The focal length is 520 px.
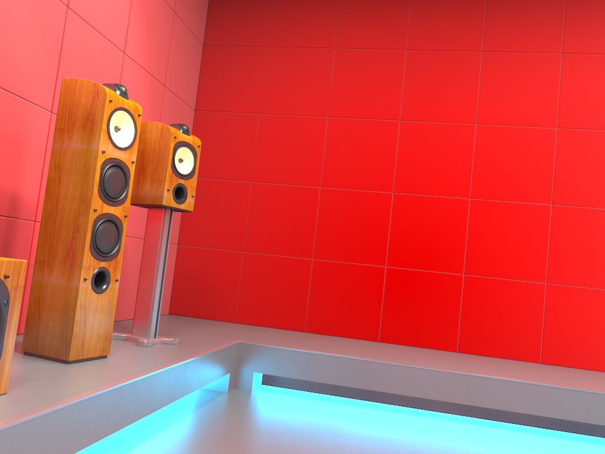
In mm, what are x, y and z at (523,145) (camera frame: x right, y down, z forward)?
(1438, -532, 3405)

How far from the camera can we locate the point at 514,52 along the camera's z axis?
3480 millimetres

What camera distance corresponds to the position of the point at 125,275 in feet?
10.3

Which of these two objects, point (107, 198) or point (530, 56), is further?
point (530, 56)

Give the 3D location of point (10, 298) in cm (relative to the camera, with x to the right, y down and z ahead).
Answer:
(-77, 19, 139)

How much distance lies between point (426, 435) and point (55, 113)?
2.22 metres

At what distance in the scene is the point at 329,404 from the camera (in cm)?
269

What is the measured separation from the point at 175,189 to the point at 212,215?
4.30 ft

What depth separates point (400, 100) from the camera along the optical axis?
3.59 meters

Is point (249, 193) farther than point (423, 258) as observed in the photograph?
Yes

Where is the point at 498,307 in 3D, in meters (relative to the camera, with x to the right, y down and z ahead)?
(1.25, 0.51, 3.33)

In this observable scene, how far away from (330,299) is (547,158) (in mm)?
1676

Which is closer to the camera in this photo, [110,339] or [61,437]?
[61,437]

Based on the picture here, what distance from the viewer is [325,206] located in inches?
142

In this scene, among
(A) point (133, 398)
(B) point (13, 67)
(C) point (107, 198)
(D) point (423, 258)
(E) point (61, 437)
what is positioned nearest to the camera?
(E) point (61, 437)

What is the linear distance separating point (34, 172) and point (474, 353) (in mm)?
2705

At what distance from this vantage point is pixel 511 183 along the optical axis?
11.1 feet

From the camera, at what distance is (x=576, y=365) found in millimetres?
3215

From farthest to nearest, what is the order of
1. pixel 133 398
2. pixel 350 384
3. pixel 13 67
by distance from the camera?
pixel 350 384
pixel 13 67
pixel 133 398

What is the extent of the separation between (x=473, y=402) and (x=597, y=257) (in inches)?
54.5

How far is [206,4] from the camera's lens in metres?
3.91

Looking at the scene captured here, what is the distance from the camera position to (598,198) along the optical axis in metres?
3.29

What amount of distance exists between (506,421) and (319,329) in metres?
1.29
